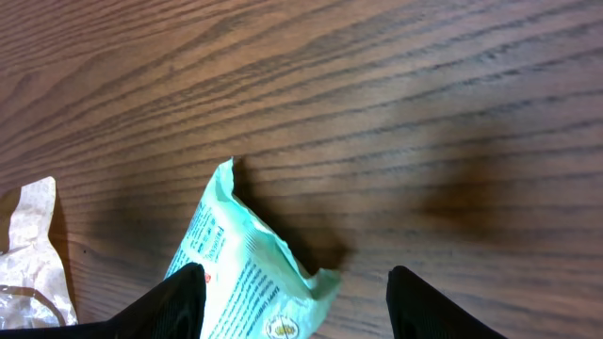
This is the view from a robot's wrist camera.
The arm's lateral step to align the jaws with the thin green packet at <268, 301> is 1.1 centimeters left.
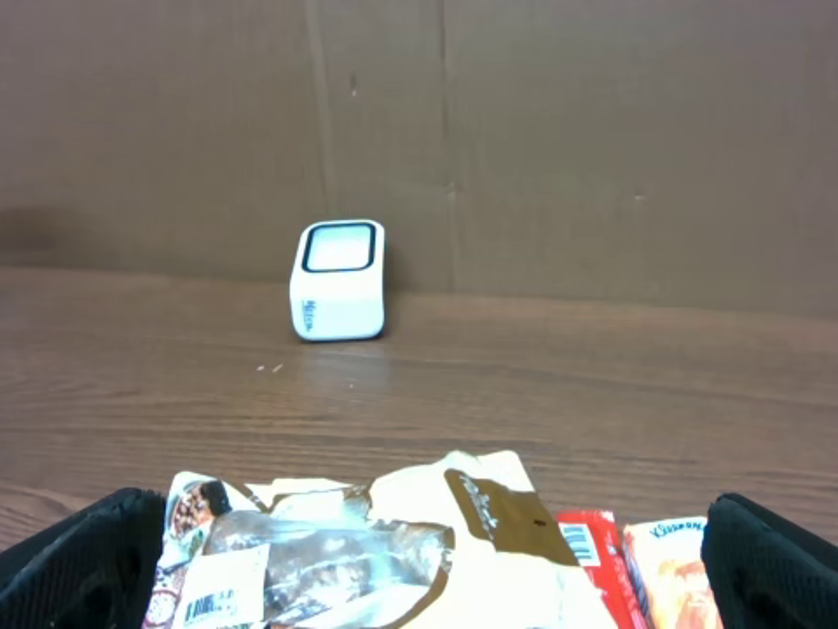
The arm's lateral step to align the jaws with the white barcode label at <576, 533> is 7.9 centimeters right.
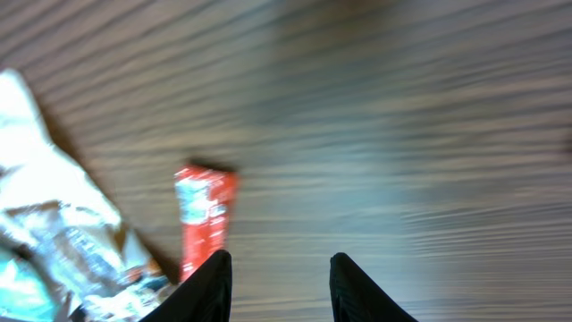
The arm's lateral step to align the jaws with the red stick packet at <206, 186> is 4.6 centimeters left.
